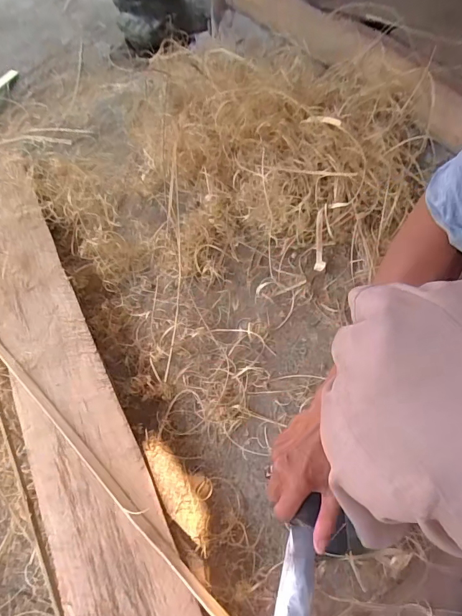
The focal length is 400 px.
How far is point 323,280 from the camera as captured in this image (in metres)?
0.771

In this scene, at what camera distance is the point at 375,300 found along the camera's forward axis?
0.186 m

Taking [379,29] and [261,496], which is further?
[379,29]

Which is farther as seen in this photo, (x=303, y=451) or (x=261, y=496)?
(x=261, y=496)

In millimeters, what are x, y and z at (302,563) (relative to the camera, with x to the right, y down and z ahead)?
(73, 258, 370)

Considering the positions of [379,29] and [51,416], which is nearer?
[51,416]

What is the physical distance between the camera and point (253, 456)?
0.570m

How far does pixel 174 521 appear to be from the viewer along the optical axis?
52.6 cm

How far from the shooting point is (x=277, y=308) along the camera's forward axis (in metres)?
0.722

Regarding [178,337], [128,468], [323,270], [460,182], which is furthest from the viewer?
[323,270]

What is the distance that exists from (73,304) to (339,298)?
1.462 feet

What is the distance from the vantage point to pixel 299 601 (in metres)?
0.347

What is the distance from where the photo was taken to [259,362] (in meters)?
0.660

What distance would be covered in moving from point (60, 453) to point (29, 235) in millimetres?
414

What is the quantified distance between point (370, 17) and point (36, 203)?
78.7cm

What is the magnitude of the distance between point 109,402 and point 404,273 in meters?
0.401

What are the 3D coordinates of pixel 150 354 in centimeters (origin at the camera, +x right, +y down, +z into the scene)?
(-12.5, 8.1, 64.3)

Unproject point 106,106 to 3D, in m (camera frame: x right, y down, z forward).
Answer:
(-0.307, -0.491, 1.120)

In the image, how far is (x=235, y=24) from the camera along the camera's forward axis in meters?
1.110

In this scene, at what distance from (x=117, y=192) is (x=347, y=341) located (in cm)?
80.0

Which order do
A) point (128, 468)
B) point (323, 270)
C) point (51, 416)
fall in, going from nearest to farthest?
point (128, 468) → point (51, 416) → point (323, 270)

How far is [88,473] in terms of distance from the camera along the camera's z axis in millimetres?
475

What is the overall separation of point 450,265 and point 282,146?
0.494 meters
